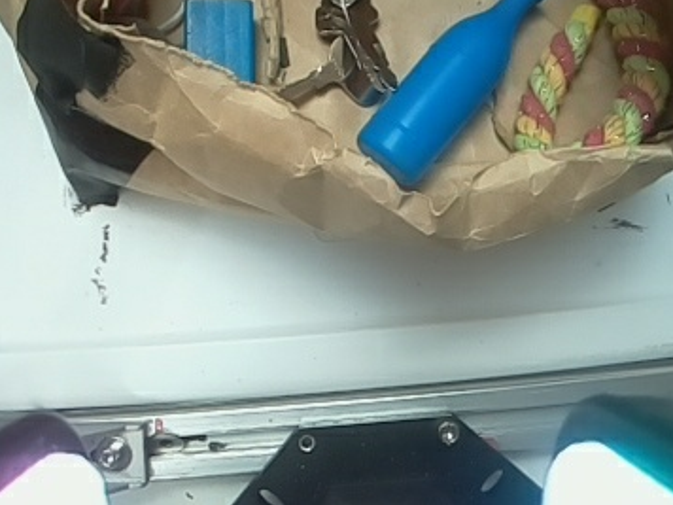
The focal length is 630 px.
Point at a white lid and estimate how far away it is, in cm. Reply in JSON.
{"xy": [350, 292], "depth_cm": 28.1}
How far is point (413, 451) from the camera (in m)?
0.255
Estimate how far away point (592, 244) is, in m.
0.279
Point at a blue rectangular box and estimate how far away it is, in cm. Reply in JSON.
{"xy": [222, 29], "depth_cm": 26.4}
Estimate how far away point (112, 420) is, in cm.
28.0
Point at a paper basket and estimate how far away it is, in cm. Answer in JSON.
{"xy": [295, 159], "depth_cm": 16.2}
